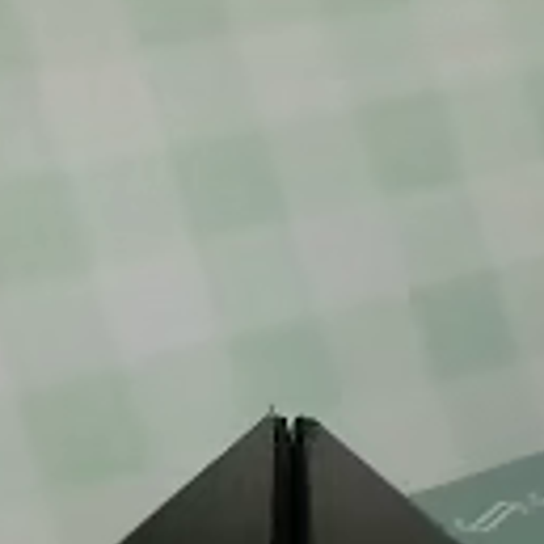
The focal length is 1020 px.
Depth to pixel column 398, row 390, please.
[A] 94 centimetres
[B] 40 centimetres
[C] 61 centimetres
[B] 40 centimetres
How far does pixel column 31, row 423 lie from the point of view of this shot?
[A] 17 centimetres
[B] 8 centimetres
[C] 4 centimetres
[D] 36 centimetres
[D] 36 centimetres
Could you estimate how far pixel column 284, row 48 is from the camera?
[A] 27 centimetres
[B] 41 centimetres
[B] 41 centimetres
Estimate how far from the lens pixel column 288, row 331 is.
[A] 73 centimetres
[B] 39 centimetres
[B] 39 centimetres
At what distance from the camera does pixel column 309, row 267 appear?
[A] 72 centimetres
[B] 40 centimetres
[B] 40 centimetres
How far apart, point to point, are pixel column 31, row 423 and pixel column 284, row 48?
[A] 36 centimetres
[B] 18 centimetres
[B] 18 centimetres
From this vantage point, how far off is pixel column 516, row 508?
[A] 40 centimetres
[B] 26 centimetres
[A] 40 centimetres
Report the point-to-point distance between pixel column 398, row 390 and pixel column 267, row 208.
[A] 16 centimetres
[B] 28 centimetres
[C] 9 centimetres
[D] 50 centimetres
[C] 9 centimetres
